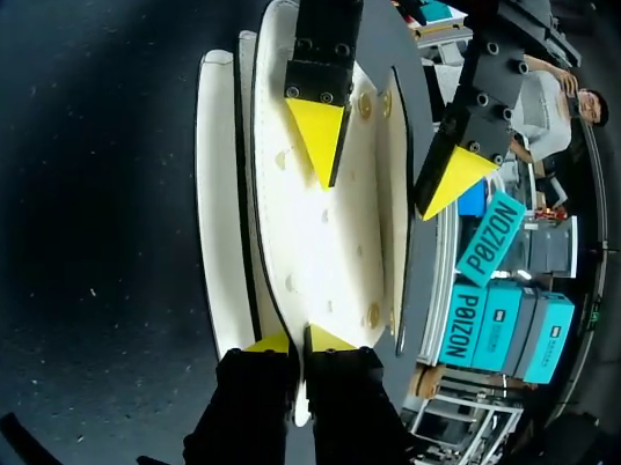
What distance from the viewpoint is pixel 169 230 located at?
97mm

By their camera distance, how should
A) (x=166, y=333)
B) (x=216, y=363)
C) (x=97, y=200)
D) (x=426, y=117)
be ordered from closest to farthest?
(x=97, y=200), (x=166, y=333), (x=216, y=363), (x=426, y=117)

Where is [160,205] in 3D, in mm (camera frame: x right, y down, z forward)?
(-66, -12, 94)

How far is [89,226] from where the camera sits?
0.07 metres

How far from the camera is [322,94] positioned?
0.274 ft

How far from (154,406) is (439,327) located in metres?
1.00

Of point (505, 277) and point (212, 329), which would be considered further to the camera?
point (505, 277)

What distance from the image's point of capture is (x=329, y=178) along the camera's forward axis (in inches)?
4.28

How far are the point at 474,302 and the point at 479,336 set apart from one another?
0.15m

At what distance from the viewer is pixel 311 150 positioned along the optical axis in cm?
10.0

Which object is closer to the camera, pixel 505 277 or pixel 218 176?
pixel 218 176

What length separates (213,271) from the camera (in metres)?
0.11

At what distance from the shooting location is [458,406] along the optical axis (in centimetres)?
195.3

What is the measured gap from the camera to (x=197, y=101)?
0.334ft

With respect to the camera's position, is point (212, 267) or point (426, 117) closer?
point (212, 267)

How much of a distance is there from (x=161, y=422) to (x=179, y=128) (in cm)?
15.5

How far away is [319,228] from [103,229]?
10.0 cm

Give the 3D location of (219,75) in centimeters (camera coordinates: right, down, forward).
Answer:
(-4.9, -8.7, 10.8)

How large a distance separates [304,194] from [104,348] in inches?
4.60

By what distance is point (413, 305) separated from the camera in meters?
0.37

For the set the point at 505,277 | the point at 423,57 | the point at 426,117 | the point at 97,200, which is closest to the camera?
the point at 97,200

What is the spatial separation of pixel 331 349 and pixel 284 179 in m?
0.07

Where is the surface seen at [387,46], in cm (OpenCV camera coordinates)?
(12.8, -30.1, 29.9)
